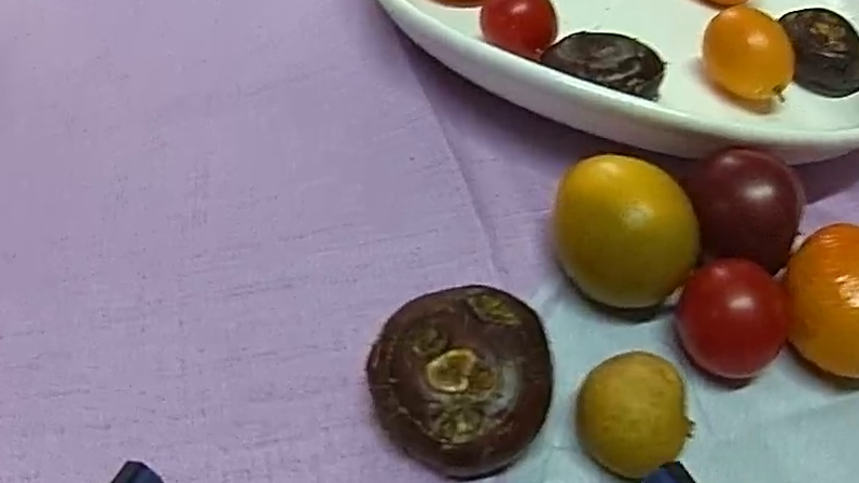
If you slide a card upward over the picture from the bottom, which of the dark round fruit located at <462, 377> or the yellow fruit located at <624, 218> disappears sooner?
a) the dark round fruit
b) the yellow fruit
a
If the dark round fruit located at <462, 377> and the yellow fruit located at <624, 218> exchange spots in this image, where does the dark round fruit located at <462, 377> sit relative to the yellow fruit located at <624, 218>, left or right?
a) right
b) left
a
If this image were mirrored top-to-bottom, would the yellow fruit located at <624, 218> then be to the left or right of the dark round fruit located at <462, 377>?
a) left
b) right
b
